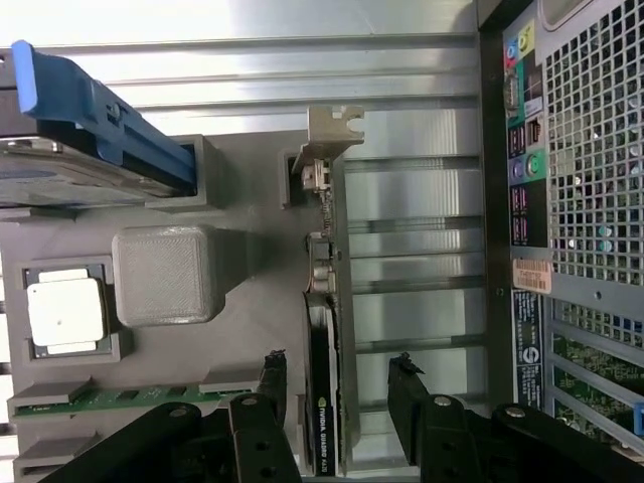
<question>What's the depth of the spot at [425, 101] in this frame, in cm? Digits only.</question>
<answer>25.7</answer>
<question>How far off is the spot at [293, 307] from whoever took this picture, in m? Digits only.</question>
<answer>0.254</answer>
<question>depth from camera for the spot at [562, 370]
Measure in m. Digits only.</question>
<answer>0.229</answer>
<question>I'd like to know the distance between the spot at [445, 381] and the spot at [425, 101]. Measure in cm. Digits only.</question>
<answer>18.6</answer>
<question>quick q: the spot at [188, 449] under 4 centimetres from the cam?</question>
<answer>Nope</answer>
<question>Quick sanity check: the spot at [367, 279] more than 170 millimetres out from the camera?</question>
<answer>Yep</answer>
